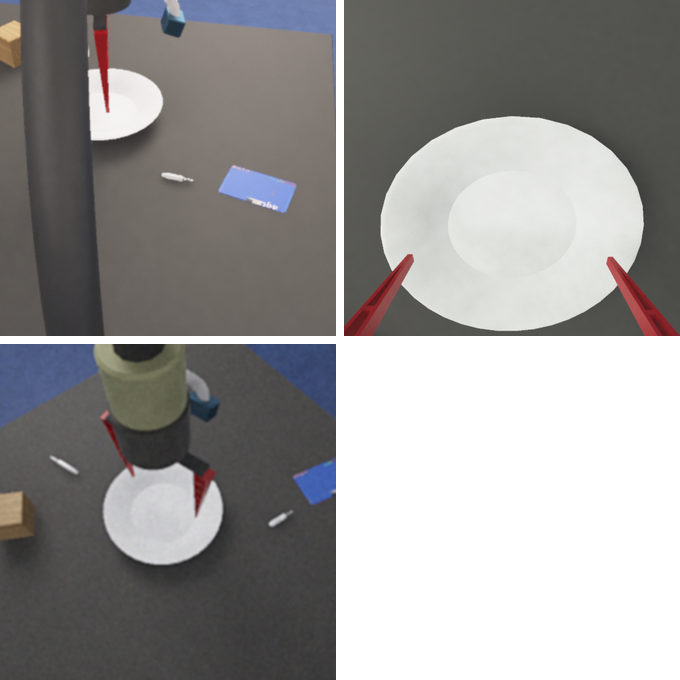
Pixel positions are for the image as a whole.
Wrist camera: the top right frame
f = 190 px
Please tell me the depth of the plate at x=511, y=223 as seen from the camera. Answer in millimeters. Looks like 145 mm.
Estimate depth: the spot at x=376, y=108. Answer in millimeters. The depth is 116 mm.
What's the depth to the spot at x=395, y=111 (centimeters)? It's about 11.7 cm away.
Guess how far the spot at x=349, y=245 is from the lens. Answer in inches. Approximately 6.0 in.
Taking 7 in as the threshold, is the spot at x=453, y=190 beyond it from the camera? no
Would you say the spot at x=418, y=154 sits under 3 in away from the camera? no
